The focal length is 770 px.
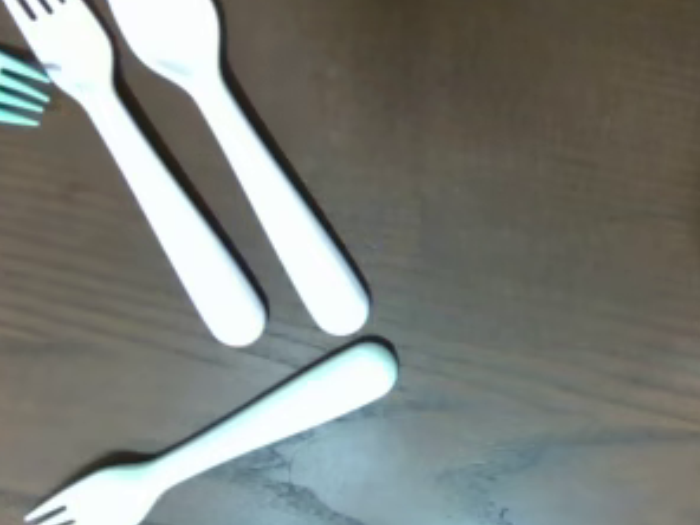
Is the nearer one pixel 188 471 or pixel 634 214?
pixel 634 214

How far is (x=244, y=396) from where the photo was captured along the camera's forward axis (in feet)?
1.010

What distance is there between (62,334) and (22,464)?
0.056m

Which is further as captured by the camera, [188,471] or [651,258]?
[188,471]

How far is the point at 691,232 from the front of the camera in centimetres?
28.6

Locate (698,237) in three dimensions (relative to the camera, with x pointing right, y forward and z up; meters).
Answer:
(0.136, 0.286, 0.010)

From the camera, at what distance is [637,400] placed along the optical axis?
0.293 meters

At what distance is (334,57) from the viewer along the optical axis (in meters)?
0.293

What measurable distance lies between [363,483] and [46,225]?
15.6cm

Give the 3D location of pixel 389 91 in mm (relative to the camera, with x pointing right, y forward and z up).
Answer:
(16, 292, 63)

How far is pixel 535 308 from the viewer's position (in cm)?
29.4

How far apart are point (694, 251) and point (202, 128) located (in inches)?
7.62

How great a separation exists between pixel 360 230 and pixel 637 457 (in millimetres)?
144

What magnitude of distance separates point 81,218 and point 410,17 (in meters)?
0.144

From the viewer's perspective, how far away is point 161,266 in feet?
1.004

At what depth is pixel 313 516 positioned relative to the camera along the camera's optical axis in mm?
310

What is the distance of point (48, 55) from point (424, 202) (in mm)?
145

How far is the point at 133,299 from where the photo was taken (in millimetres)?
308

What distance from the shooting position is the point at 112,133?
0.301 meters

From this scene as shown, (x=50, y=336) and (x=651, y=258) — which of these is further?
(x=50, y=336)

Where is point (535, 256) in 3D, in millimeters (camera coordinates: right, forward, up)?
(72, 292, 2)
